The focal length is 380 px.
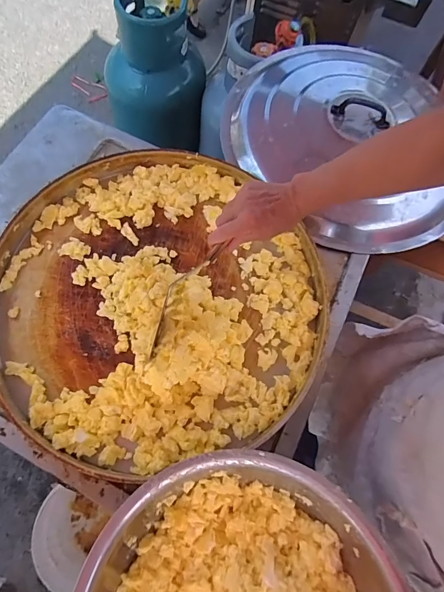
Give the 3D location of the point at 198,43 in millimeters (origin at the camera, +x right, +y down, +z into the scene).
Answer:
(-117, -1262, 1825)

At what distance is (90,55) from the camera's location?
5.450ft

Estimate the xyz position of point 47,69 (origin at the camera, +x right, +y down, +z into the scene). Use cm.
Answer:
(-80.1, -104.4, 164.6)

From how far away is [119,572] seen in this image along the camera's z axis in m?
0.517

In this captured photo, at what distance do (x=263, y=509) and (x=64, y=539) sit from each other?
832 millimetres

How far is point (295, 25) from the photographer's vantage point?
101.8cm

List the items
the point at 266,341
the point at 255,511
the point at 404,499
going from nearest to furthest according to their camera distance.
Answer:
the point at 404,499
the point at 255,511
the point at 266,341

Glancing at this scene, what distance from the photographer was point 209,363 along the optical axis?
1.885 ft

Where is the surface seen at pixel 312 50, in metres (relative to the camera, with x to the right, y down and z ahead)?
(0.215, -0.588, 0.889)

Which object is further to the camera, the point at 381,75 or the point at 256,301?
the point at 381,75

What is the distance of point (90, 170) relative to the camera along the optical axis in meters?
0.678

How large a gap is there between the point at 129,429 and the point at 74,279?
0.864 feet

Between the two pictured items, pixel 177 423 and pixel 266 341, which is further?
pixel 266 341

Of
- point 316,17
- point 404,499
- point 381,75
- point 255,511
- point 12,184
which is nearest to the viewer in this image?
point 404,499

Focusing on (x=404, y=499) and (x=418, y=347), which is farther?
(x=418, y=347)

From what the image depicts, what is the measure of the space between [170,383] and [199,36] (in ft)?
6.166

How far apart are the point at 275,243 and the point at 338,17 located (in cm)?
99.9

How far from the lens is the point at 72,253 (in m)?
0.647

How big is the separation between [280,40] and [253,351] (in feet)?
2.947

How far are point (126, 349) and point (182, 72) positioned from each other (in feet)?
2.915

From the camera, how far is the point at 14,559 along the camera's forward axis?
3.574 ft

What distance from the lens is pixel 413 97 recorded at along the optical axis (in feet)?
2.807

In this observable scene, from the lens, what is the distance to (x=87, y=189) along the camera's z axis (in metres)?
0.693
